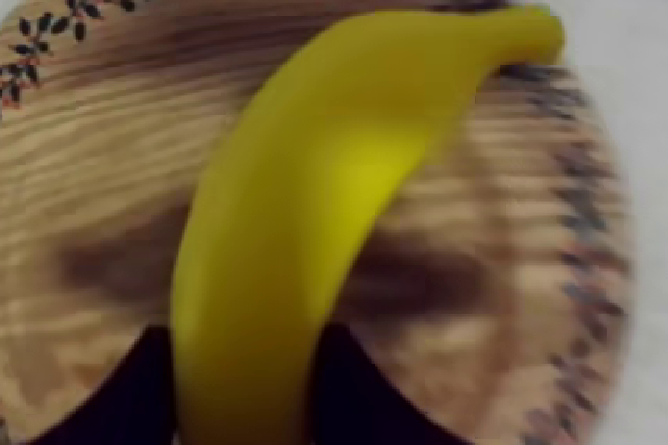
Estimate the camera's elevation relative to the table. 0.225 m
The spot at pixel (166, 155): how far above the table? 0.000 m
